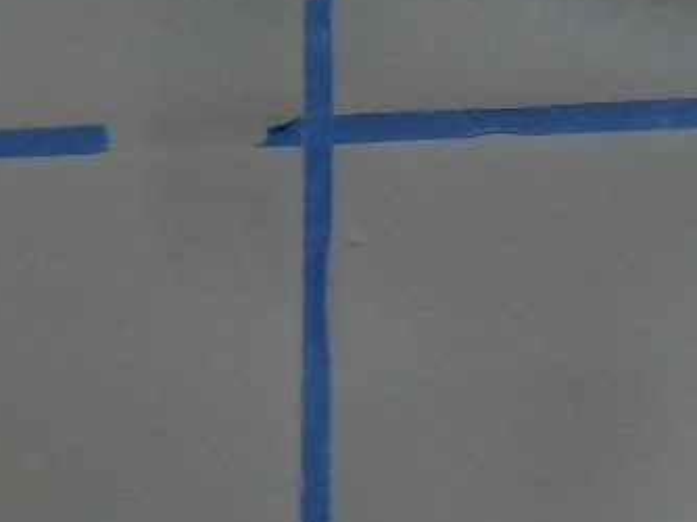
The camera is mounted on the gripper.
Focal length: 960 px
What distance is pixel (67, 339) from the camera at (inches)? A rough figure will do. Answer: 13 in.
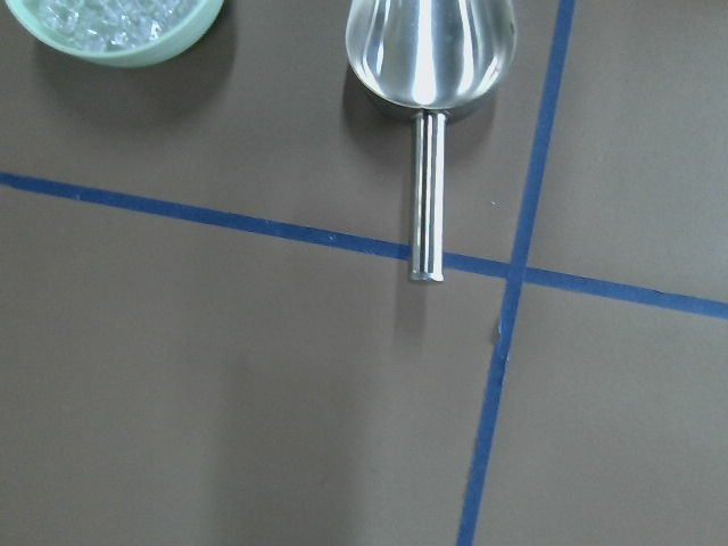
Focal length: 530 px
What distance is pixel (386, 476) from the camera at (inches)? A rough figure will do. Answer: 13 in.
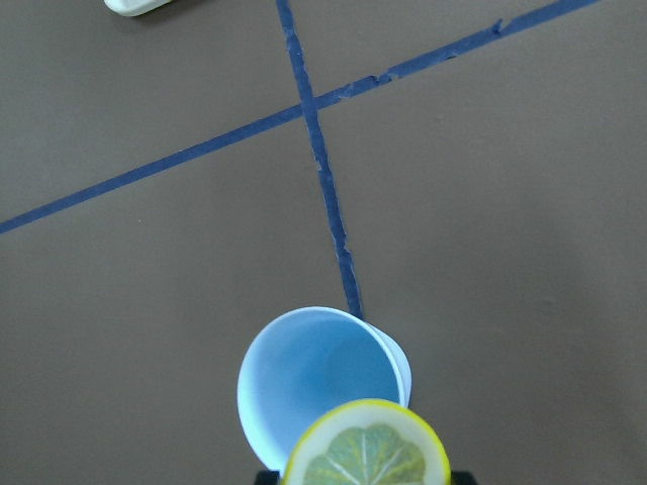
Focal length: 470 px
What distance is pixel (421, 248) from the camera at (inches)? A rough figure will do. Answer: 11 in.
